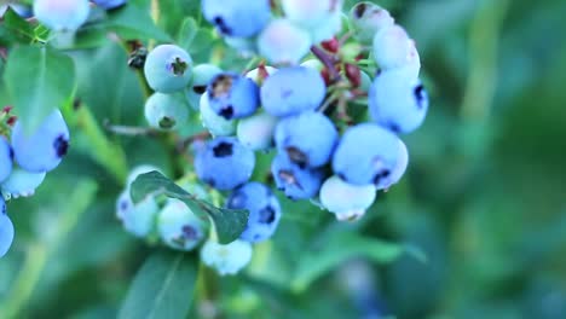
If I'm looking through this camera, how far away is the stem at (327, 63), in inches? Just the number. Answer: 10.9
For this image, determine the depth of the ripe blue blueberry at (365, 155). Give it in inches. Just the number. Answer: 10.5
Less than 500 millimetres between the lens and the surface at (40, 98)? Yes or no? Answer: Yes
